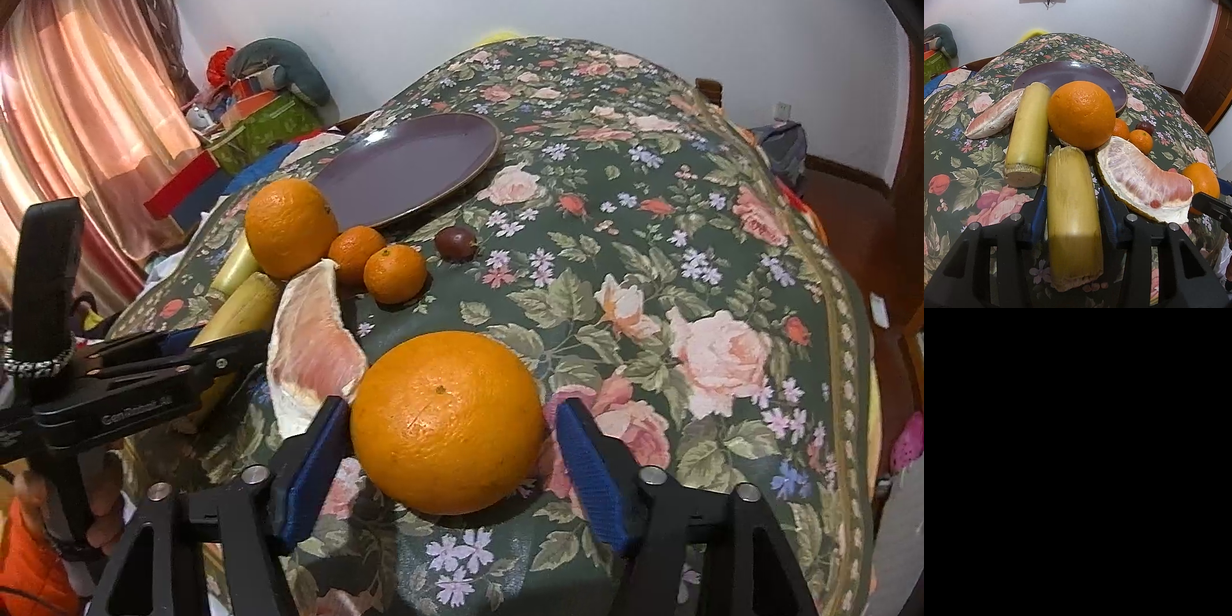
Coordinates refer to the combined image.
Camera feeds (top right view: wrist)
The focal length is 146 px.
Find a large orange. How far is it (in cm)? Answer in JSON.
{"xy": [1081, 113], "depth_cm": 11.1}
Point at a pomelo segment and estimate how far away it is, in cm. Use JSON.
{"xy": [996, 118], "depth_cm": 14.5}
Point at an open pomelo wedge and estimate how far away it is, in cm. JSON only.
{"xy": [1140, 180], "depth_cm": 11.7}
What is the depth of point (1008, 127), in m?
0.17
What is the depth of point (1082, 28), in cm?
100.8
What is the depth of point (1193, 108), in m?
1.53
